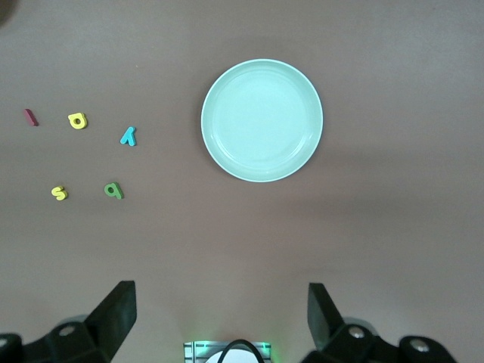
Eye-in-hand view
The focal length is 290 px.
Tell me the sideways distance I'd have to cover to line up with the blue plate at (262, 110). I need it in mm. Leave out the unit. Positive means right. 46
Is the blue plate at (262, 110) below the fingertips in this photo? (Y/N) N
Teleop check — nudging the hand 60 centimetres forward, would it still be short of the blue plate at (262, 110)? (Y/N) N
